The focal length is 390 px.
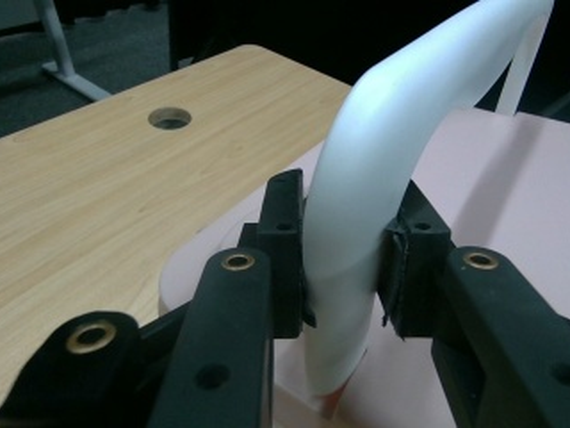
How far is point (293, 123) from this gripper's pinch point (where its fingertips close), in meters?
0.401

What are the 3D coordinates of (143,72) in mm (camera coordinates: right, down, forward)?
(-645, -649, 1814)

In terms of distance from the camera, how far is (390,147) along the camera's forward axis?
0.260 feet

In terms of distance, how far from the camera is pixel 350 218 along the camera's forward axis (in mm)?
81

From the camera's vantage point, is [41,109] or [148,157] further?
[41,109]

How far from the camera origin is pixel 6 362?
0.852 ft

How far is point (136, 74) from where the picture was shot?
179.7cm

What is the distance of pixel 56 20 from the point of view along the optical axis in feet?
4.934

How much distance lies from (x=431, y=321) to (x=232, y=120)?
433 mm

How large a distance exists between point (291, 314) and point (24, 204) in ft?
1.166

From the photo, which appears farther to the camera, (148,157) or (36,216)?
(148,157)

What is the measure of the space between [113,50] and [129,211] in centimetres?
188.1

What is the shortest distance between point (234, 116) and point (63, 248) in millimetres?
252

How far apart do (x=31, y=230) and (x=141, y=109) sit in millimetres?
204

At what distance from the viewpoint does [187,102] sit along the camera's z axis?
0.501 m

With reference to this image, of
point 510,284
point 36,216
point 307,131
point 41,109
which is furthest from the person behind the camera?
point 41,109

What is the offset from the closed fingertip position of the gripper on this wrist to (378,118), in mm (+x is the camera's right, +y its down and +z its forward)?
(7, -15, -29)

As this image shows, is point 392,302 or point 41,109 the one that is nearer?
point 392,302

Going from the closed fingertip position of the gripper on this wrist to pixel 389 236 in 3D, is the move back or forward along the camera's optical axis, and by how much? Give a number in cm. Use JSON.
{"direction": "back", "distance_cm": 2.1}

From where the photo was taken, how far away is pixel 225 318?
63 mm

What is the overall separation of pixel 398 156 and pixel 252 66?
1.828 feet

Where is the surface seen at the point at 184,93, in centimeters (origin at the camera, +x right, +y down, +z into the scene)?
(-13.1, -15.8, 51.6)

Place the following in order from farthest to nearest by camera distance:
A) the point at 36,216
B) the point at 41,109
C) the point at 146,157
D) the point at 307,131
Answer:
the point at 41,109 > the point at 307,131 > the point at 146,157 > the point at 36,216

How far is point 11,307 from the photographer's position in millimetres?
287

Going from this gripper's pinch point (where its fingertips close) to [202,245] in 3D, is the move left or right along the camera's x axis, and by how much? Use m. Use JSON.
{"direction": "left", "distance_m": 0.050}

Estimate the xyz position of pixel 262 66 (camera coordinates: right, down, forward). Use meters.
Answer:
(-0.033, -0.225, 0.595)

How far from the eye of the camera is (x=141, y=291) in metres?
0.305
